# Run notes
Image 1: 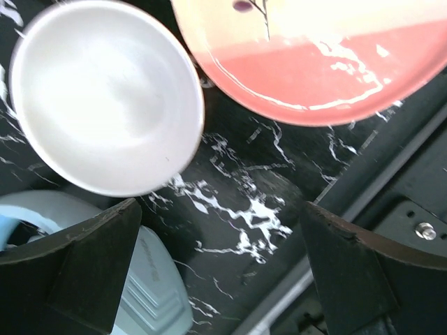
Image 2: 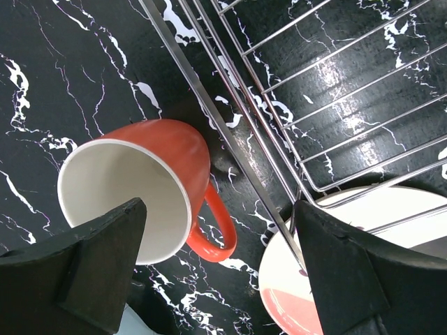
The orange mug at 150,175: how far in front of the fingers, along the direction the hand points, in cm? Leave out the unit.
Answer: 7.0
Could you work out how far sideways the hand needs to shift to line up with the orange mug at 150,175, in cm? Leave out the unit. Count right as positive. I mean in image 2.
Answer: -6.4
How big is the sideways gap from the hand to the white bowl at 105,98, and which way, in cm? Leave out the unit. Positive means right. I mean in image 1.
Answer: -8.8
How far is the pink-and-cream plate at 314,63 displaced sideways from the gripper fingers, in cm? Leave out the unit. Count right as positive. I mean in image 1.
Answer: +6.6
